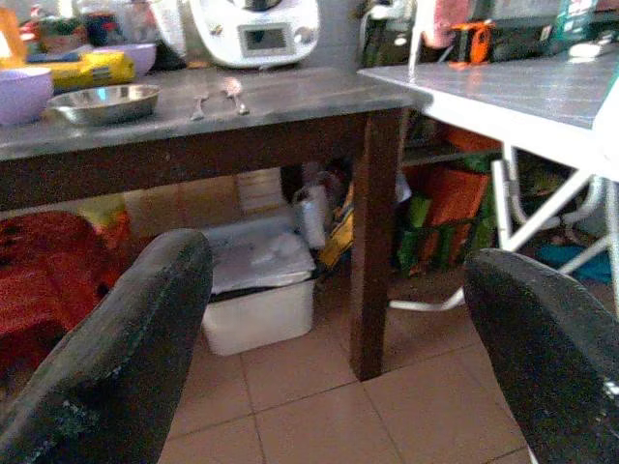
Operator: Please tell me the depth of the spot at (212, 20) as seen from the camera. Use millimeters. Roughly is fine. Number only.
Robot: 863
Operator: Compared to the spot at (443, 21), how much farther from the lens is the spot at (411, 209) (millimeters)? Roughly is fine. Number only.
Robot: 314
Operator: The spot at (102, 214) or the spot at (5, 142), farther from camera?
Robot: spot at (102, 214)
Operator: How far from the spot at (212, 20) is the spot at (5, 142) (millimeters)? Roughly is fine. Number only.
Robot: 545
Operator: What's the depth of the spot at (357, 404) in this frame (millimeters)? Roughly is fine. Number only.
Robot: 936
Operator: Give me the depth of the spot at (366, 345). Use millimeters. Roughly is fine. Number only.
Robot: 924
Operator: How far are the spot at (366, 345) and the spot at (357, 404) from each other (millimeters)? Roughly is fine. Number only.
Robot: 149
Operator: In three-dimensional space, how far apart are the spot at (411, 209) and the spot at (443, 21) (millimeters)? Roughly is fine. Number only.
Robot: 506
